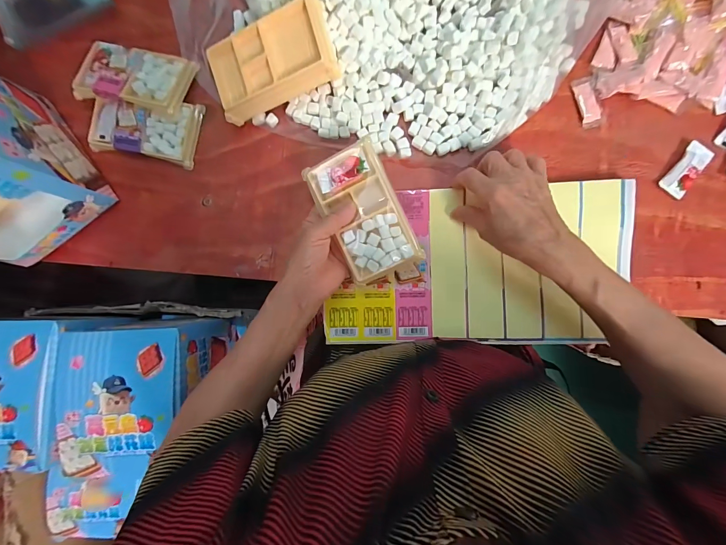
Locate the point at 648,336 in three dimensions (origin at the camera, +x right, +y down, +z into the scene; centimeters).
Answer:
(23.6, 5.3, 26.5)

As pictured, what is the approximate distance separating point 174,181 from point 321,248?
23.0 cm

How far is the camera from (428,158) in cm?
37.0

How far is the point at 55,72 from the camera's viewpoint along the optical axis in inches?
16.82

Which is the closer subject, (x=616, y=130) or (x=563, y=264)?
(x=563, y=264)

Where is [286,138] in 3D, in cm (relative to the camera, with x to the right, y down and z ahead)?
(-9.1, -16.0, 38.3)

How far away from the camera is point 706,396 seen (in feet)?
0.815

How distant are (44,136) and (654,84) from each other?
65.5 cm

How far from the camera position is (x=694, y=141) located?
0.337 m

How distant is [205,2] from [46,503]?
751 mm

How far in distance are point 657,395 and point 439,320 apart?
7.83 inches

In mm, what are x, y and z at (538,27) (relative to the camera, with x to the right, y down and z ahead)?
(188, -262, 343)

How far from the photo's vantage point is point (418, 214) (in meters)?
0.367

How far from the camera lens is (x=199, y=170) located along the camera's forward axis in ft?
1.315

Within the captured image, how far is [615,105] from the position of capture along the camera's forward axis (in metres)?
0.349

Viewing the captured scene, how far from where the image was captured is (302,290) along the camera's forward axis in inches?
12.20

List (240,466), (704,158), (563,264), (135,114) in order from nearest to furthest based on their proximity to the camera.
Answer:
(240,466)
(563,264)
(704,158)
(135,114)

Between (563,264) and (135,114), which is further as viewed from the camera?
(135,114)

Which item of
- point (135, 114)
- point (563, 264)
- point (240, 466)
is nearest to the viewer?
point (240, 466)

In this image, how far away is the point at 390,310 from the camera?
1.218ft

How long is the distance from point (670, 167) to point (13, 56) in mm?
795

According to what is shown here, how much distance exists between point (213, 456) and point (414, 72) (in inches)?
16.52

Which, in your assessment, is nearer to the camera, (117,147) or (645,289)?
(645,289)
